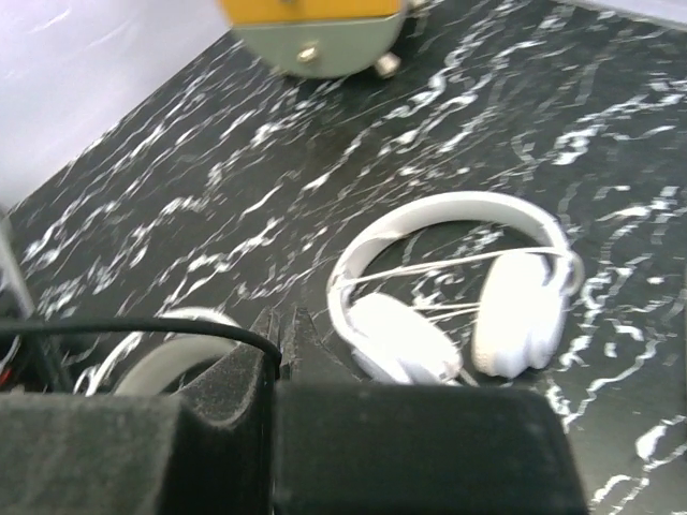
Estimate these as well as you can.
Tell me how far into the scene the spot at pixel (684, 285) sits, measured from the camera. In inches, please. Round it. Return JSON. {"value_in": 14}
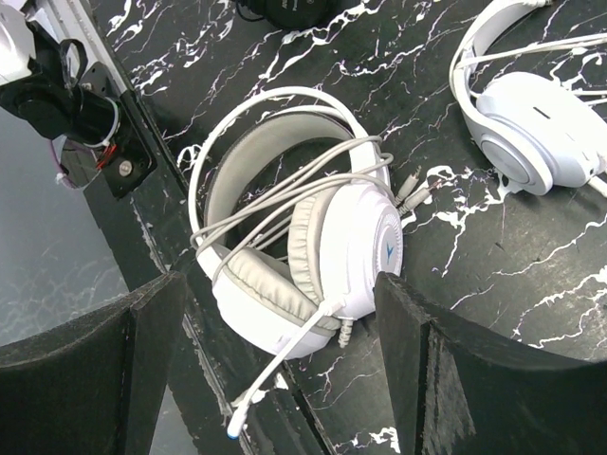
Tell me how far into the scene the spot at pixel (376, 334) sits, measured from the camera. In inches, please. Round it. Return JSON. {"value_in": 13}
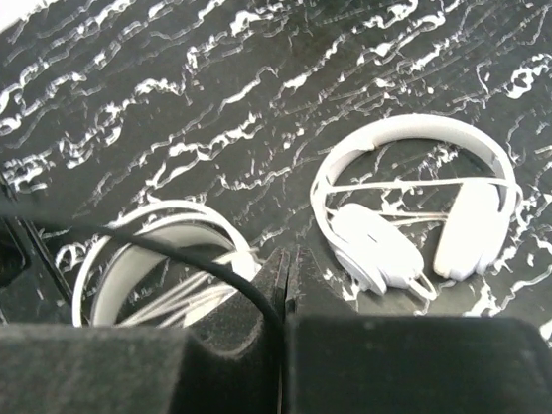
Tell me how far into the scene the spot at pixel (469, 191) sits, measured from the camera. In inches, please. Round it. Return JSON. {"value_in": 14}
